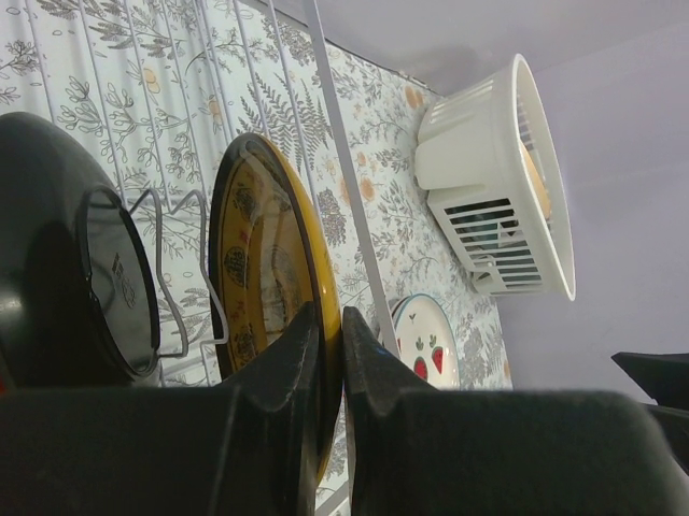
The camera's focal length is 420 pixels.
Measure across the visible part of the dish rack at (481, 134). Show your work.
Actual size ≈ 35.2 cm
Edge pixels: (466, 90), (520, 293)
Size in pixels = sqrt((520 - 466)^2 + (293 - 90)^2) = 210 px
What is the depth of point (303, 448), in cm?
7.6
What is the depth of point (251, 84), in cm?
37.9
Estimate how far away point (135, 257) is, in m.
0.210
